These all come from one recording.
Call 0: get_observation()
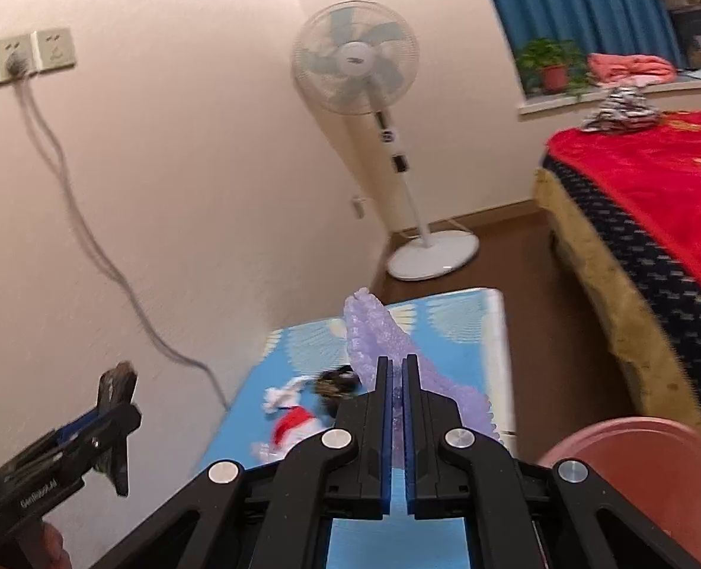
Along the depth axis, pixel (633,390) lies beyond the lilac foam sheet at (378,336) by 31 centimetres.
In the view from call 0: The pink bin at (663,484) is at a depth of 26 centimetres.
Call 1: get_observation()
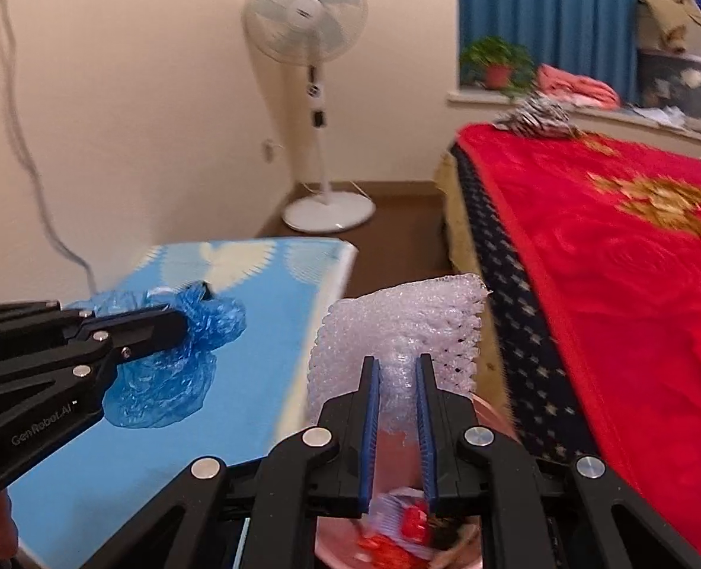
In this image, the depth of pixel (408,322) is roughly 12 centimetres.
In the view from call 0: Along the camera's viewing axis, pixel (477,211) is 159 centimetres out.
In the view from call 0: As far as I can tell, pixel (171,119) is 61 centimetres from the camera.
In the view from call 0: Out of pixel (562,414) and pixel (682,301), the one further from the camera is pixel (562,414).
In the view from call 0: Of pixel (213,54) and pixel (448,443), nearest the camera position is pixel (448,443).
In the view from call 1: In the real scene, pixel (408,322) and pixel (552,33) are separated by 239 centimetres, point to point.
